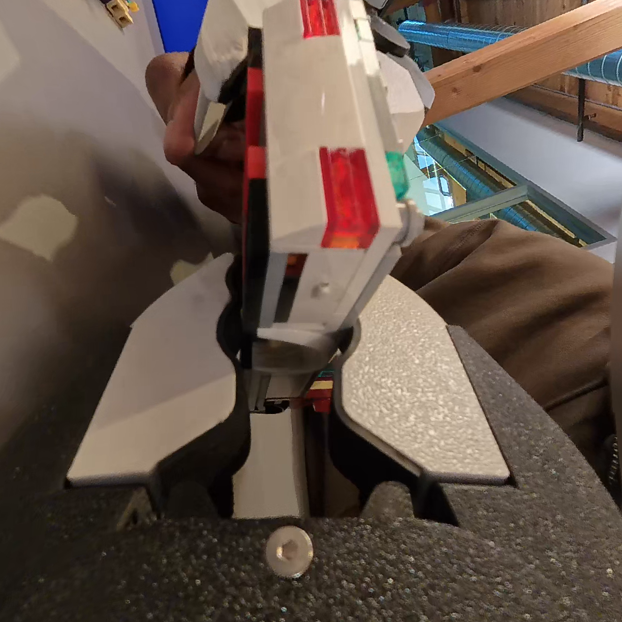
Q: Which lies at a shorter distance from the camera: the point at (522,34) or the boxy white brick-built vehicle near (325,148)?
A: the boxy white brick-built vehicle near (325,148)
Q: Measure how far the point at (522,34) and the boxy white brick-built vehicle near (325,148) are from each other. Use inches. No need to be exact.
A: roughly 82 inches
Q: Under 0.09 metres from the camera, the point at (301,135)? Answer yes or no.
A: yes
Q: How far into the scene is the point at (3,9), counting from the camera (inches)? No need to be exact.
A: roughly 5 inches
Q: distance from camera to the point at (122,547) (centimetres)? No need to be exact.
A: roughly 5 centimetres
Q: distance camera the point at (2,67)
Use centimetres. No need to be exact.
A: roughly 13 centimetres
